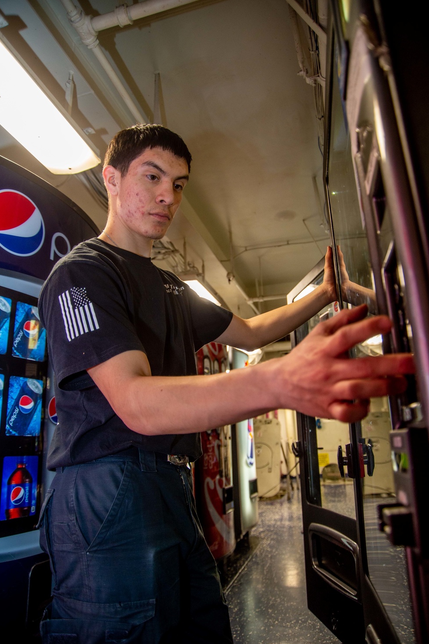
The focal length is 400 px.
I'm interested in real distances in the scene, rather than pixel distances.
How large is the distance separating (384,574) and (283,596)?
2.07 meters

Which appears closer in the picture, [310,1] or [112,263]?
[112,263]

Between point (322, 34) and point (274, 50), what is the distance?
90 centimetres

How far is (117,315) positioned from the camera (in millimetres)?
907

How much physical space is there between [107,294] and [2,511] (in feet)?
4.20

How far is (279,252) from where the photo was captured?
6280 millimetres

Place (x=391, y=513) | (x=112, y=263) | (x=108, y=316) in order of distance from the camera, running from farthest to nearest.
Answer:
(x=112, y=263) → (x=108, y=316) → (x=391, y=513)

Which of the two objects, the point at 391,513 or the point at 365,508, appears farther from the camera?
the point at 365,508

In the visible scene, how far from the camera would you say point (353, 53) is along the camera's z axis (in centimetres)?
59

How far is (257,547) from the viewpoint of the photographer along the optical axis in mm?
4383

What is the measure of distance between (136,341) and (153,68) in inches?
113

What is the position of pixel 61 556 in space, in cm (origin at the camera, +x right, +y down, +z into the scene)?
(-36, 55, 94)

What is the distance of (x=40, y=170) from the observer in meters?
3.64

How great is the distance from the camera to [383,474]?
1.09 m

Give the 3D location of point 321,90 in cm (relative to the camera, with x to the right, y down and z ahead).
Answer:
(75, -162, 281)

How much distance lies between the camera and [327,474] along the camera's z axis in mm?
8261

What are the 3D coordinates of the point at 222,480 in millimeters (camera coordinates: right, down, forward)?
(76, 1518, 3838)

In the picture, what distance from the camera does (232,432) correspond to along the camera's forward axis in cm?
434

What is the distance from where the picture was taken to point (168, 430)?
69 cm

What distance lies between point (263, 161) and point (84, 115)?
177 cm

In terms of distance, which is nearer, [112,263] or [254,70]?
[112,263]

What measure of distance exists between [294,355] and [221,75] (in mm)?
3170

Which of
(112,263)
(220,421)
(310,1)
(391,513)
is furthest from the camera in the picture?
(310,1)
